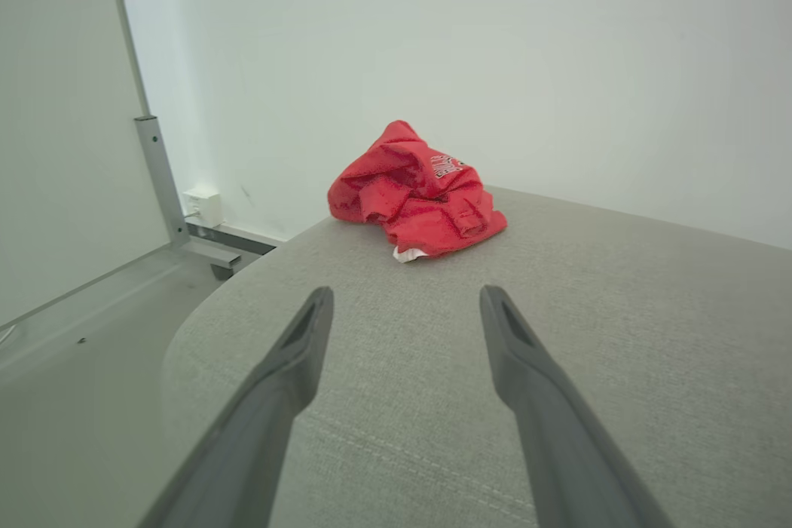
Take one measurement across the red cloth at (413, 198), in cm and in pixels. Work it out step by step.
Actual size ≈ 15.2 cm
Edge pixels: (356, 160), (477, 242)
Apparent size = √((477 − 356)² + (242 − 160)²) = 146 px
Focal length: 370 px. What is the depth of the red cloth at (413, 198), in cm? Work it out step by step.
Depth = focal length × actual size / apparent size = 370 × 15.2 / 146 = 38.5 cm
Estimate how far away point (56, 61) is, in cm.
62.1
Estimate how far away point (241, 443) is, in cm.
6.3
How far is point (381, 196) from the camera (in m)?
0.378
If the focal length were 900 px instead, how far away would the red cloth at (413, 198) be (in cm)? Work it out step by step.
Depth = focal length × actual size / apparent size = 900 × 15.2 / 146 = 93.7 cm
